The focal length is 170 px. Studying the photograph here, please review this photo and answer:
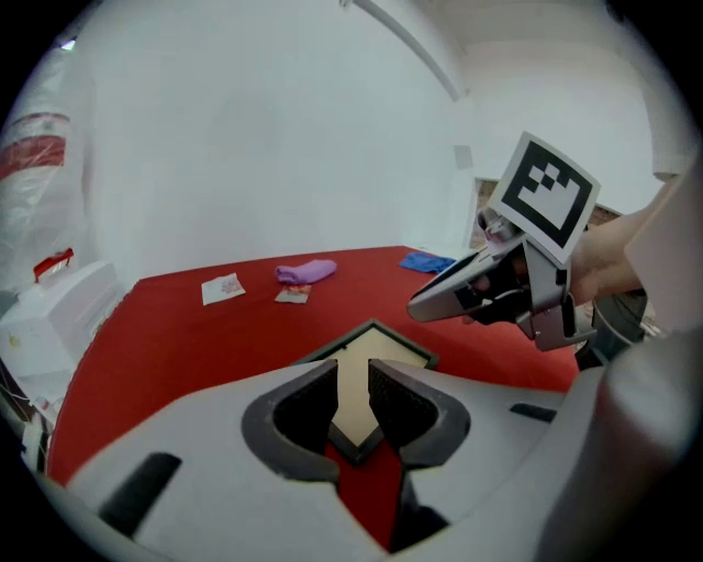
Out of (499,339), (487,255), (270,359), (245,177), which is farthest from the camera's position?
(245,177)

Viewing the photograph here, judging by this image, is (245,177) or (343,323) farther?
(245,177)

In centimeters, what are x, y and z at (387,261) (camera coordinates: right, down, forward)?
(12.9, -7.1, 60.8)

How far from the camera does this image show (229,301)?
26.8cm

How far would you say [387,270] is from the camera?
1.682 feet

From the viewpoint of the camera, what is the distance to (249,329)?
21.4 centimetres

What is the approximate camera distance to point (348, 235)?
703 mm

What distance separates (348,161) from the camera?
57.5 cm

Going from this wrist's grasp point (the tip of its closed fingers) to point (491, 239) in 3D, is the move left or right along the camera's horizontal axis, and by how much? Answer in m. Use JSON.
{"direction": "right", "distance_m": 0.090}

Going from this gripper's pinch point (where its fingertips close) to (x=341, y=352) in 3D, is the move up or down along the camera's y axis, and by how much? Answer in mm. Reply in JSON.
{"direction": "down", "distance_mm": 31}

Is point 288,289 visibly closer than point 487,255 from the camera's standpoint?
No

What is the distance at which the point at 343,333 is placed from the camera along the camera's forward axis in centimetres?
23.5

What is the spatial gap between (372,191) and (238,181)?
0.544 metres

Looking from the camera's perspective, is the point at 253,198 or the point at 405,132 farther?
the point at 405,132

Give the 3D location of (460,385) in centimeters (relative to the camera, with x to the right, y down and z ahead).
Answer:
(5.0, 4.9, 6.2)

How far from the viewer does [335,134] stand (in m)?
0.498

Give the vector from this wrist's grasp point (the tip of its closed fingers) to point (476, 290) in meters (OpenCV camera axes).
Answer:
(0.092, -0.046, 0.006)

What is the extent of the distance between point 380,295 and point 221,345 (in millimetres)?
298

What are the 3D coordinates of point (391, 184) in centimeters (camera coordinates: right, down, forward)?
(19.8, -48.6, 76.0)

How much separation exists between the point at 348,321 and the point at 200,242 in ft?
1.560

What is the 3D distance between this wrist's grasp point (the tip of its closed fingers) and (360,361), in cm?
7.6

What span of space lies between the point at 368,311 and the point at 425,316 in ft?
0.459

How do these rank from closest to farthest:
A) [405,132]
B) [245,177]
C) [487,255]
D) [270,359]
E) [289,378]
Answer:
[289,378] → [487,255] → [270,359] → [245,177] → [405,132]

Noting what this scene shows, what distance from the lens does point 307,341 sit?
21.1 cm

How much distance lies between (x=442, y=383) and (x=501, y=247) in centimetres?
9.6

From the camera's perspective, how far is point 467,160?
109.5cm

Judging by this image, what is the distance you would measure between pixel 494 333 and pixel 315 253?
0.596 metres
